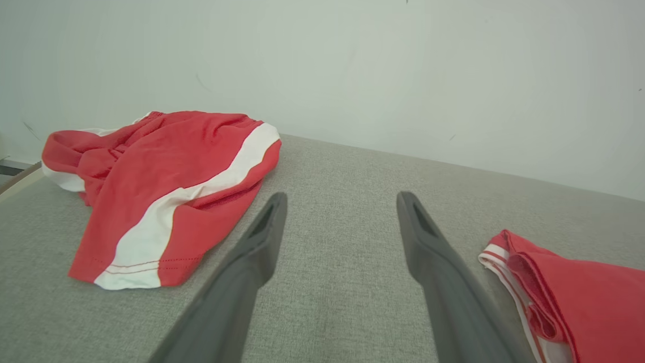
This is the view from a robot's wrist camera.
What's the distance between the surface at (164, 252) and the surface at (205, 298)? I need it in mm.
163
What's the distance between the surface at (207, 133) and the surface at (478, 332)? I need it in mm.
371
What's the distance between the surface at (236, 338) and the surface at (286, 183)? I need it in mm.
255
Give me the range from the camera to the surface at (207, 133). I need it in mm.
364
